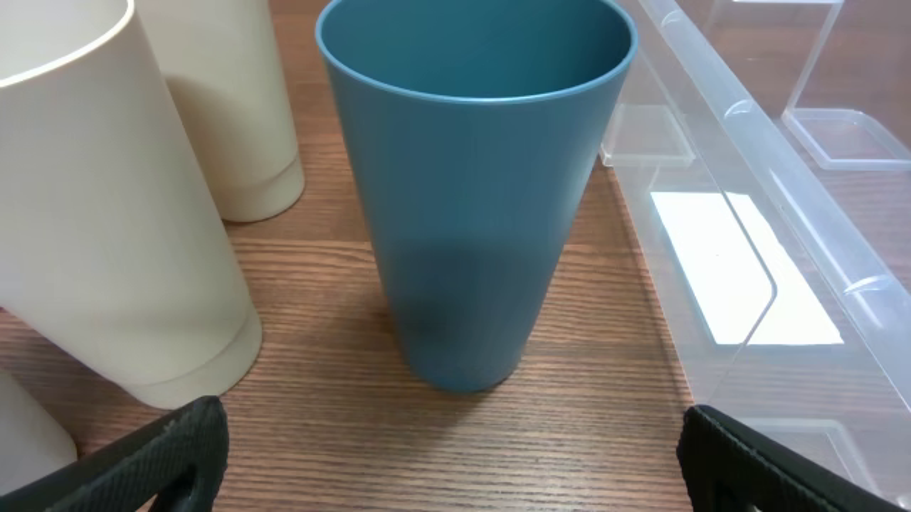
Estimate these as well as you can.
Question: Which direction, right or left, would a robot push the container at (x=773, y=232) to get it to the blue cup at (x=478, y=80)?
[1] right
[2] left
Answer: [2]

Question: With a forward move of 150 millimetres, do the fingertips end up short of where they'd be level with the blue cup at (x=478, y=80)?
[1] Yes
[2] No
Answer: [2]

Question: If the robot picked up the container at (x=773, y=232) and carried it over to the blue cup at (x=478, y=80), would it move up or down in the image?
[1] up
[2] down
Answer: [1]

